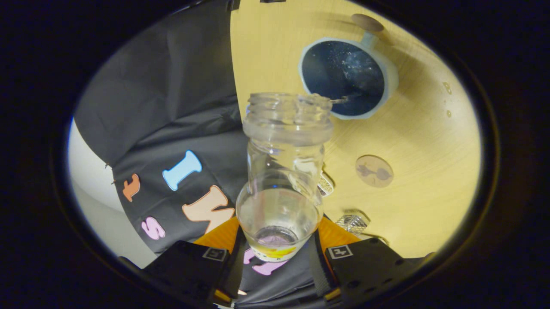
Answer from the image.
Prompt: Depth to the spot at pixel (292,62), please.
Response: Around 8.0 inches

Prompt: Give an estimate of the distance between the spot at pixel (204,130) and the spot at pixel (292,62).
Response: Around 31.8 inches

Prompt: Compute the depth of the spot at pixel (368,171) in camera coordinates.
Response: Around 10.1 inches

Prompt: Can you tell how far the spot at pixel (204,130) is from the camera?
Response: Around 32.4 inches

